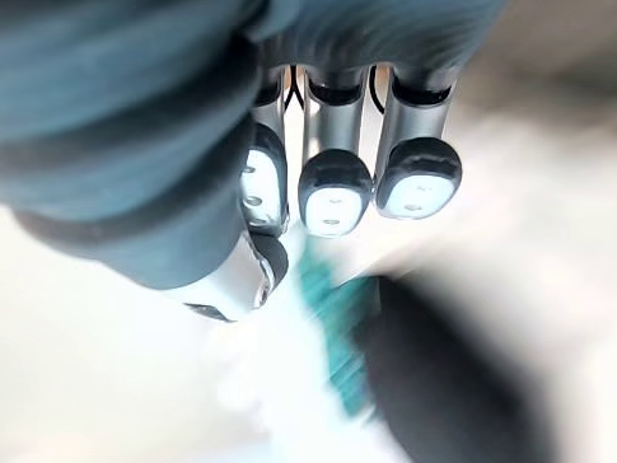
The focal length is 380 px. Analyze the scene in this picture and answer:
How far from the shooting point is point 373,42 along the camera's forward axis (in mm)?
84

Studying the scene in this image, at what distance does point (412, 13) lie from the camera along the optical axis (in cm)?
7.7

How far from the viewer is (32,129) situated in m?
0.047

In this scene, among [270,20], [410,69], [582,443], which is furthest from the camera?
[582,443]

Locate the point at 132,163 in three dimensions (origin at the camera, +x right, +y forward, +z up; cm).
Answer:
(-2.2, 4.7, 0.8)

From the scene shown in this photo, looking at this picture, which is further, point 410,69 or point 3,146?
point 410,69

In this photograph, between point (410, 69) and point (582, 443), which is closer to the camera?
point (410, 69)

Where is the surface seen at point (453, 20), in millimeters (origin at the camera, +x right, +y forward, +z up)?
(29, 82, 42)

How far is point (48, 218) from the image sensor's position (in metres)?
0.058

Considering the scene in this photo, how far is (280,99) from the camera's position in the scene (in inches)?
4.48

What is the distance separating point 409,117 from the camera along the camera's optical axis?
0.366ft

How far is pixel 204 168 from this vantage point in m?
0.056

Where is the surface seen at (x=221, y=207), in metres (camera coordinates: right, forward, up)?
(-0.014, 0.063, 0.004)

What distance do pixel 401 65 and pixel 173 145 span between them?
0.222ft

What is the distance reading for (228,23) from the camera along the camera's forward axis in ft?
0.179

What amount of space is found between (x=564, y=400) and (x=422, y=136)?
173 mm

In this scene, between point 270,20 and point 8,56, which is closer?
point 8,56

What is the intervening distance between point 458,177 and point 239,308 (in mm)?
72

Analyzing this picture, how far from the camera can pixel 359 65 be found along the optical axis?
0.304 feet

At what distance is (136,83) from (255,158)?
0.058 metres

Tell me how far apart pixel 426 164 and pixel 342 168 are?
2.3cm

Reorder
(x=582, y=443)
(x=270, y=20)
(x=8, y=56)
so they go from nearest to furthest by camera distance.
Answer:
(x=8, y=56)
(x=270, y=20)
(x=582, y=443)
